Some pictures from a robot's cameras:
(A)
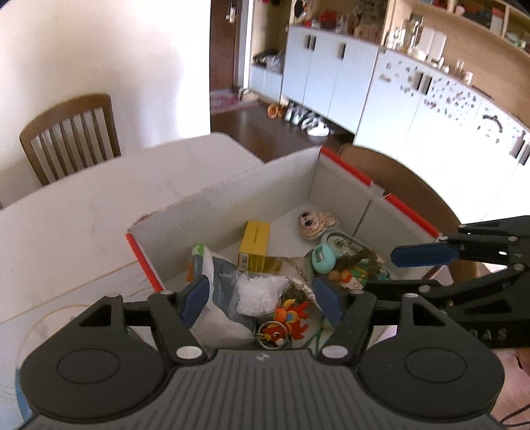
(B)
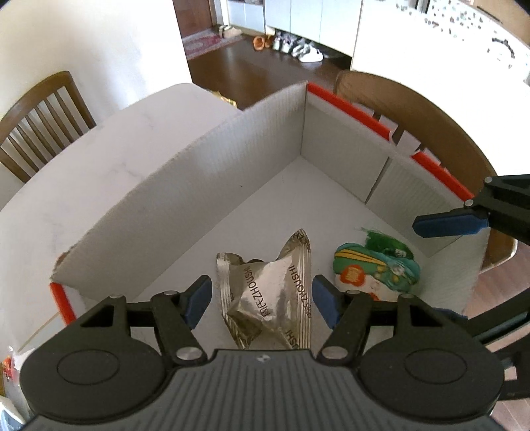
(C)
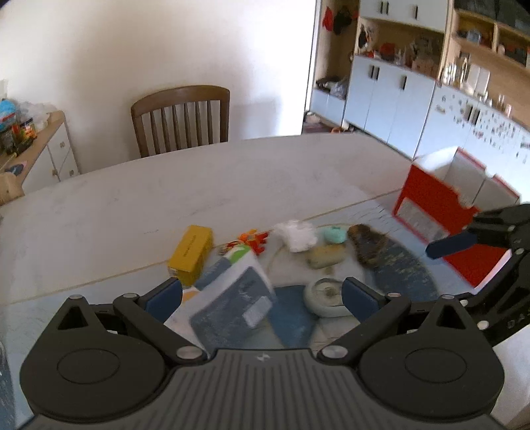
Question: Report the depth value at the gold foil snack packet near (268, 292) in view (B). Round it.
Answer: Around 17 cm.

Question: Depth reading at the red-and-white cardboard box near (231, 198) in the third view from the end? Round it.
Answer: That's 28 cm.

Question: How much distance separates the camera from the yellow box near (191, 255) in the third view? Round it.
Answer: Roughly 27 cm from the viewpoint.

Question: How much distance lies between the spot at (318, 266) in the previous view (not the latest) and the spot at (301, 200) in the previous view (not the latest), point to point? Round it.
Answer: Estimated: 7 cm.

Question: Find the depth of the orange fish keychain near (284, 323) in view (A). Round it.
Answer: 23 cm, roughly.

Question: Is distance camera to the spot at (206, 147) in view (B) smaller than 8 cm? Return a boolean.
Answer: False

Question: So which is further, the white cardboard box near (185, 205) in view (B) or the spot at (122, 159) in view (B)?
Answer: Looks like the spot at (122, 159) in view (B).

